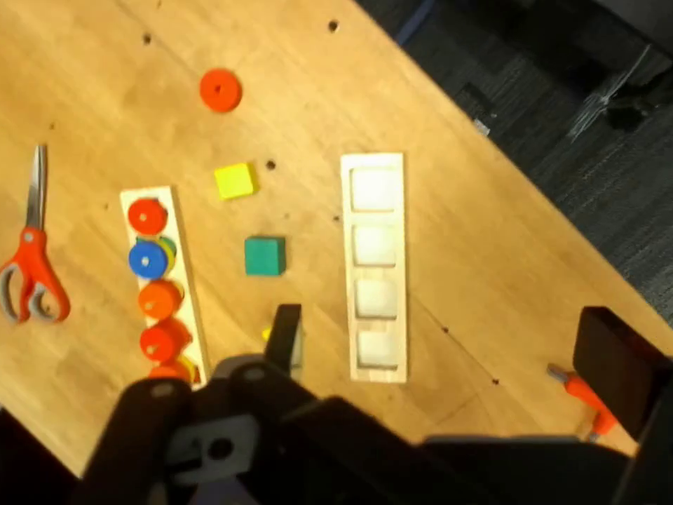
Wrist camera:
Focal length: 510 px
[request] What depth would a depth sensor at the camera report for pixel (609, 398)? In m, please. Digits only.
[reply] 0.140
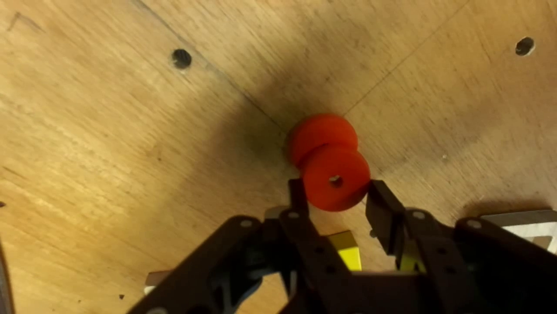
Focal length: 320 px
[request] What depth would a depth sensor at the camera report for pixel (216, 199)? In m, please. Digits only.
[reply] 0.191
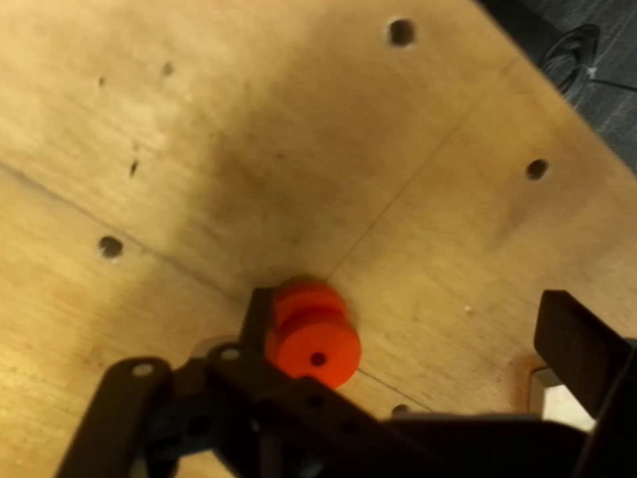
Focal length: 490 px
[request] What depth would a depth sensor at the camera report for pixel (287, 173)? In m, please. Digits only.
[reply] 0.186
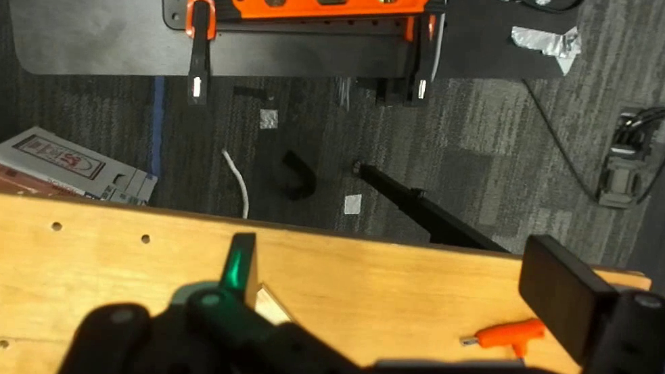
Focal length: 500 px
[request] What depth would a depth sensor at the camera report for pixel (187, 152)? In m, please. Digits only.
[reply] 1.377
